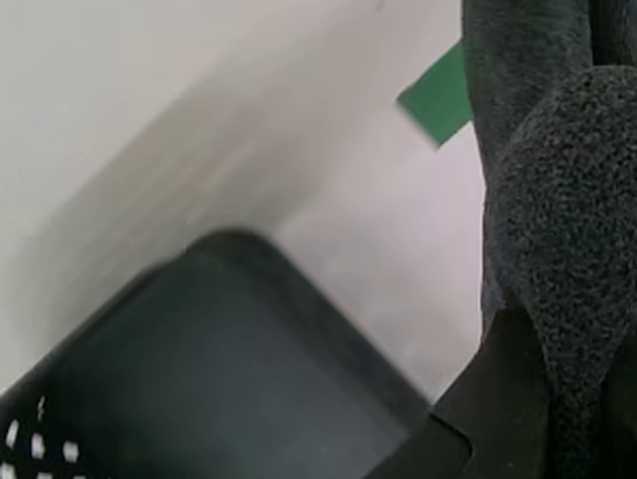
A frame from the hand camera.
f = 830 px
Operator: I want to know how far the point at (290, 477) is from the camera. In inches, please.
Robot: 14.3 inches.
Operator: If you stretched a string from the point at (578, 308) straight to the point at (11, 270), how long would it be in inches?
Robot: 12.4 inches.
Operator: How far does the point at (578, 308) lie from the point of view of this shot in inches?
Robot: 3.5 inches.
